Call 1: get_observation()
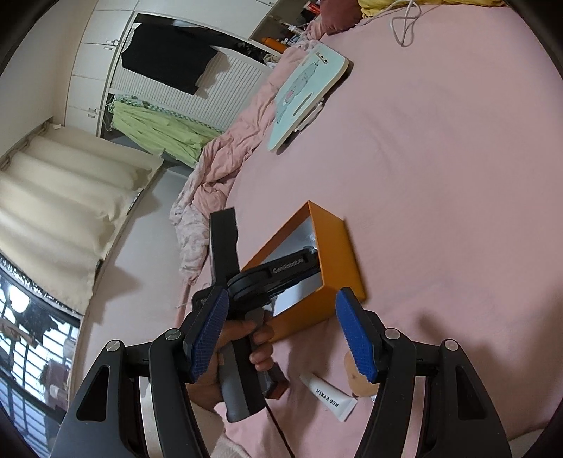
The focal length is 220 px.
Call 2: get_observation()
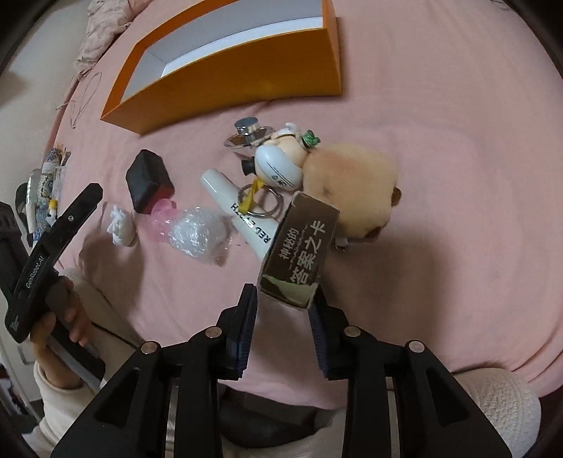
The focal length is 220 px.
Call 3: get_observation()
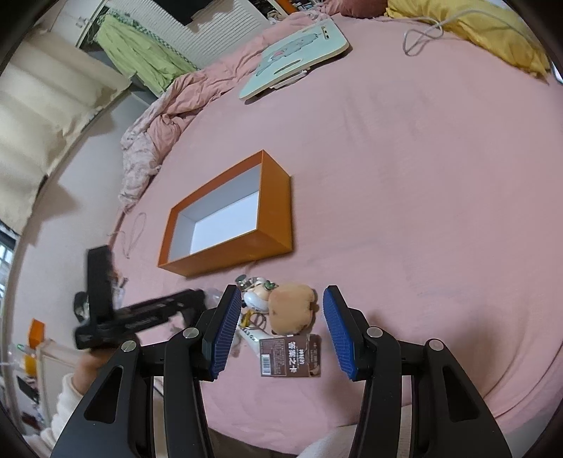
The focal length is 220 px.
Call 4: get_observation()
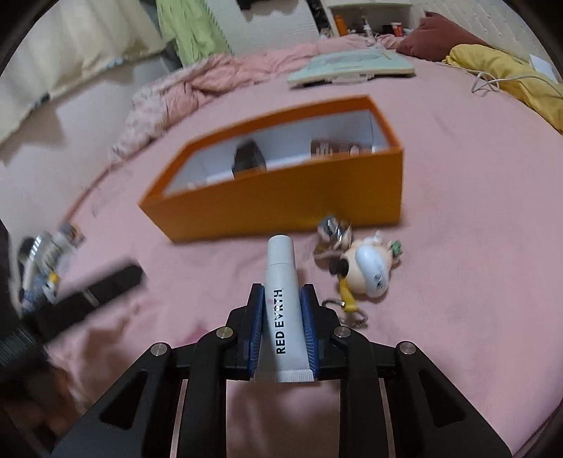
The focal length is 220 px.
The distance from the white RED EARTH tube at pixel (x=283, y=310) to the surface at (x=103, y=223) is 558 mm.
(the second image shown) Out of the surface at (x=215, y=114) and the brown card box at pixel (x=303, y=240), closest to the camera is the brown card box at pixel (x=303, y=240).
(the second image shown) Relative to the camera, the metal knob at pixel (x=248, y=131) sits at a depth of 133 mm.
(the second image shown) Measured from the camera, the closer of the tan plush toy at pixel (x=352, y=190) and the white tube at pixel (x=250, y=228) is the tan plush toy.
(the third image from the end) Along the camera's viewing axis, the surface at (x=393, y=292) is 115 mm out.
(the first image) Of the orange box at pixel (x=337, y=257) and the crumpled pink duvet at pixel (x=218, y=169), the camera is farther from the crumpled pink duvet.
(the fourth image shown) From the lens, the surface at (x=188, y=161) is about 272 mm away.
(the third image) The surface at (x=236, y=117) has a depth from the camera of 599 mm.
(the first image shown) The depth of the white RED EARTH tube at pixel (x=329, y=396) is 180 mm.
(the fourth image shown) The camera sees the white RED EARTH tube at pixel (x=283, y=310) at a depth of 102 mm.
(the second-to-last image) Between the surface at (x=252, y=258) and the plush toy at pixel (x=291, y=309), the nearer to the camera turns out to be the plush toy at pixel (x=291, y=309).
